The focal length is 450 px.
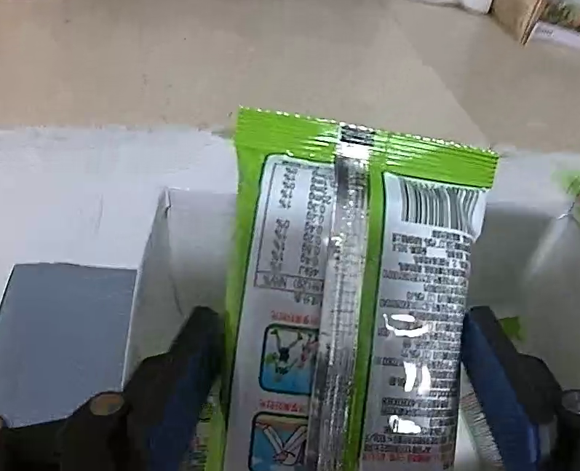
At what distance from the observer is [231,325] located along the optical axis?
0.11m

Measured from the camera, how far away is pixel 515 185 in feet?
1.03

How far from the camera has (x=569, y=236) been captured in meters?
0.28

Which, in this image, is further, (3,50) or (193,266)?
(3,50)

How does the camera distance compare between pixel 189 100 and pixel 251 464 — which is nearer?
pixel 251 464

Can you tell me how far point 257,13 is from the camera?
0.43 m

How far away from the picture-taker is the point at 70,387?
26.5 cm

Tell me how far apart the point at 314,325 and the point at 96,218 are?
24.6cm

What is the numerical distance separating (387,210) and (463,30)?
19.28 inches

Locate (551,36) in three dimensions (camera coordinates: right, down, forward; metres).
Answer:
(0.377, -0.287, 0.524)

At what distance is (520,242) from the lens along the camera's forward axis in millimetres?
292

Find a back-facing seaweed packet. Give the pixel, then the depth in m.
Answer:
(346, 348), 0.102 m

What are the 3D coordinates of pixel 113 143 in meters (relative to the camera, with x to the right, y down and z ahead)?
(-0.111, -0.055, 0.260)

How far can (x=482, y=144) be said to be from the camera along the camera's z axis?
29.4cm

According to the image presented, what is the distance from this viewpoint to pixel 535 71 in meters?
0.43

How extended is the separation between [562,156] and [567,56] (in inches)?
12.91

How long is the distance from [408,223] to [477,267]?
221 millimetres

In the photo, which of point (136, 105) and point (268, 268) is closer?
point (268, 268)
